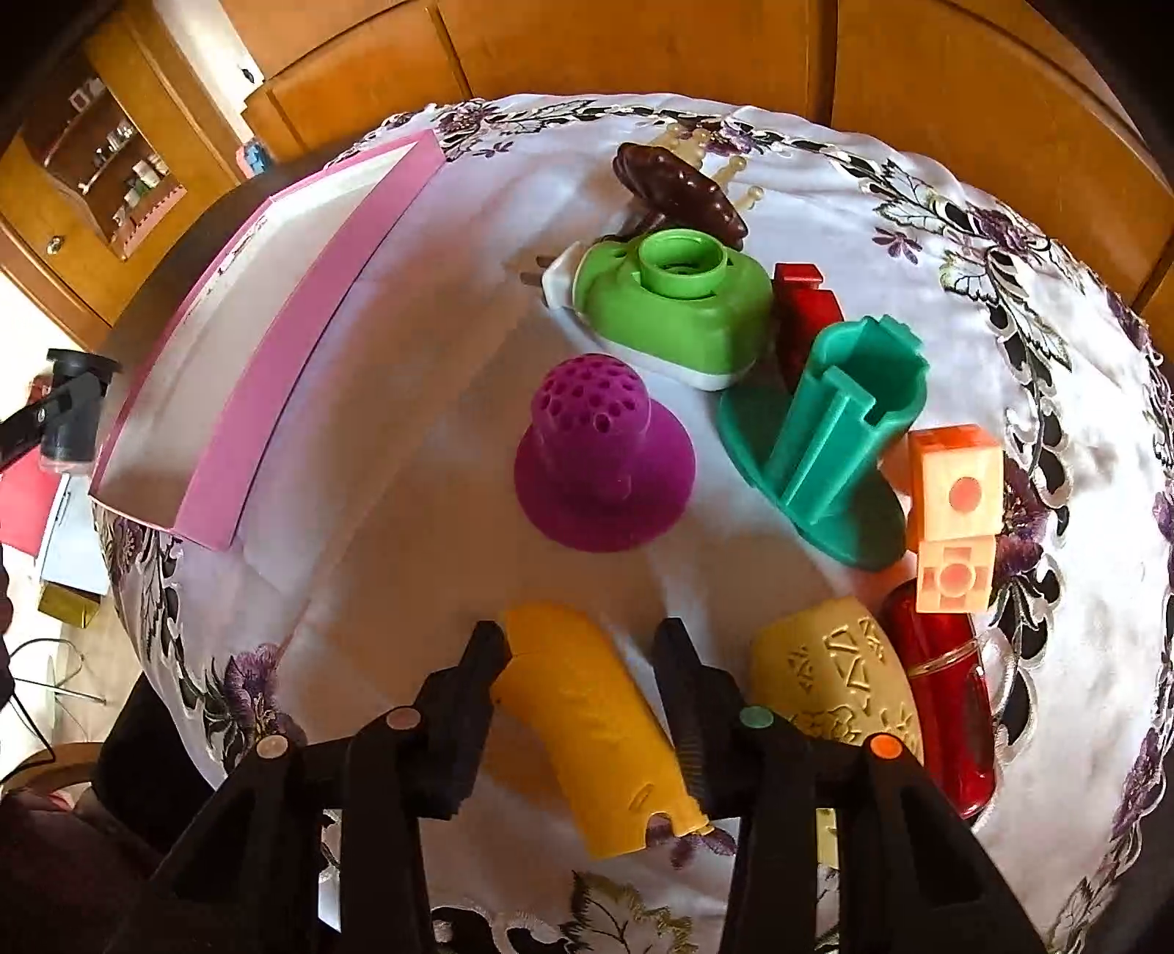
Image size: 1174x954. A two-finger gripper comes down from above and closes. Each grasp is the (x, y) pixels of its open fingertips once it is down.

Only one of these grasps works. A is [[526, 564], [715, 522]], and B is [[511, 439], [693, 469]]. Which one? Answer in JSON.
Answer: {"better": "B", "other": "misses"}

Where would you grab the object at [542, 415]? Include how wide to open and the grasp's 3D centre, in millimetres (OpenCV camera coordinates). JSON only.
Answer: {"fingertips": [[513, 470], [685, 430]], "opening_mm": 52, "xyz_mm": [6, -18, 130]}

